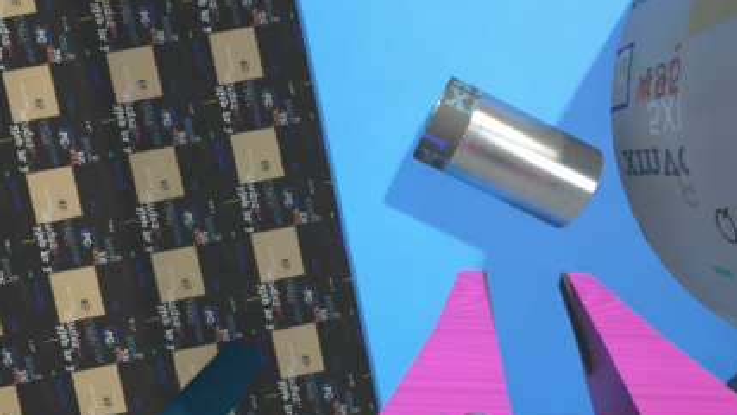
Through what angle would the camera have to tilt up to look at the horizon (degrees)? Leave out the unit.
86
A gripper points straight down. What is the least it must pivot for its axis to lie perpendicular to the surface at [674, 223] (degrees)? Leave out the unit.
88
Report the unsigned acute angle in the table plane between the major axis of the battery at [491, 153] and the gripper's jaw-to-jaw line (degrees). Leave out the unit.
24
